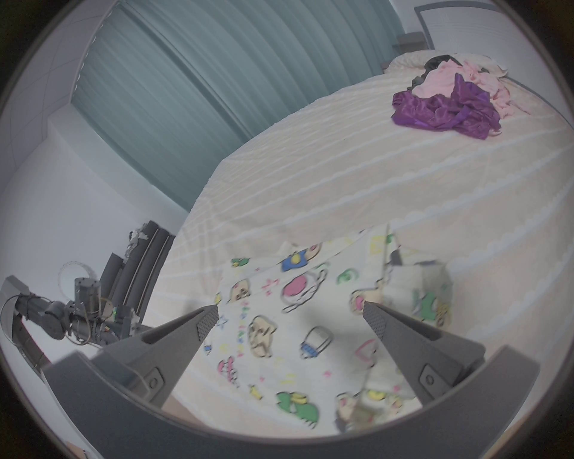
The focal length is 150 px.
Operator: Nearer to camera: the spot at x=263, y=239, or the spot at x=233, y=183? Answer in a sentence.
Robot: Measured from the camera, the closer of the spot at x=263, y=239 and the spot at x=233, y=183 is the spot at x=263, y=239.
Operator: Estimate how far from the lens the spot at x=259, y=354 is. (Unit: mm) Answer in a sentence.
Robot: Measured from the camera, the spot at x=259, y=354 is 145 mm away.
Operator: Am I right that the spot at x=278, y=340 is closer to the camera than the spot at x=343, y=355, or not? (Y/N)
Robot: N
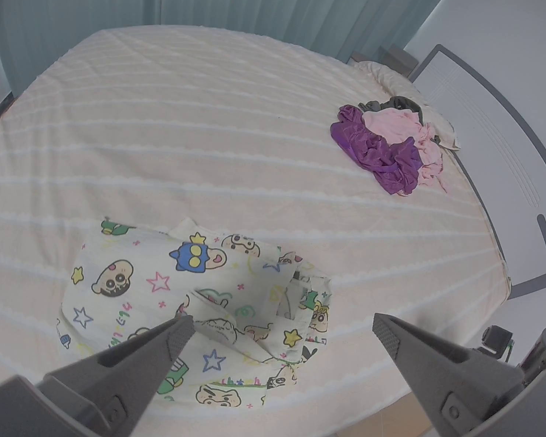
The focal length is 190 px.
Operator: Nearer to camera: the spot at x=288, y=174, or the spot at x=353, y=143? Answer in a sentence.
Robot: Measured from the camera, the closer of the spot at x=288, y=174 and the spot at x=353, y=143 is the spot at x=288, y=174.
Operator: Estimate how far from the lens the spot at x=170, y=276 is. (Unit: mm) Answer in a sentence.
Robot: Measured from the camera, the spot at x=170, y=276 is 194 mm away.
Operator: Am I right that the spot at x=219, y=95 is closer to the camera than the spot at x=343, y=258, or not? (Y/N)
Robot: N
